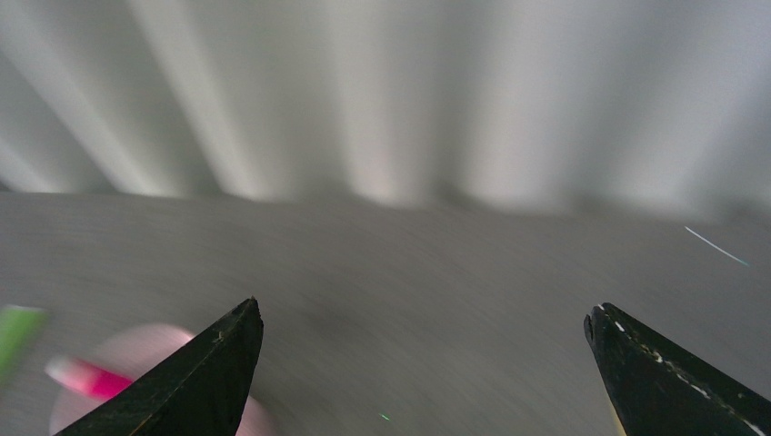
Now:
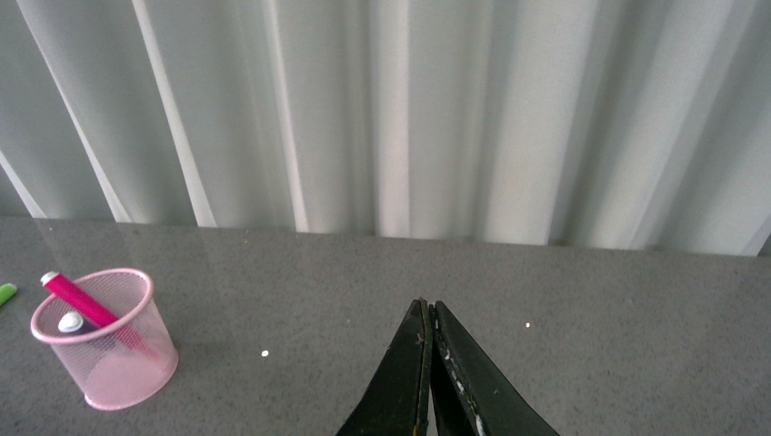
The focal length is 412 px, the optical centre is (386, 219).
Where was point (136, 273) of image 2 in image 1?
hidden
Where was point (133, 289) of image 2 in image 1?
hidden
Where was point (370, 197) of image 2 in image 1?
[446, 153]
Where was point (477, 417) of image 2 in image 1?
on the gripper
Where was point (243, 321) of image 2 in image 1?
[326, 342]
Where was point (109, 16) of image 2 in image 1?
out of view
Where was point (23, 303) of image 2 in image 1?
[48, 325]
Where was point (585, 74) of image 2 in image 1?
out of view
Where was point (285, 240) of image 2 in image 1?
[342, 215]
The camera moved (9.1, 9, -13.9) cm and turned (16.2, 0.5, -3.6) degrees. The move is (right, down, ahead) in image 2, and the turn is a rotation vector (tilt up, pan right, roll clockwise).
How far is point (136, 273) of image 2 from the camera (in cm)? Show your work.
Same point in image 1: hidden, so can't triangulate
Estimated depth ≈ 35.8 cm
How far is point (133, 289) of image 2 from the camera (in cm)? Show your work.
Same point in image 1: hidden, so can't triangulate
Estimated depth ≈ 36.5 cm
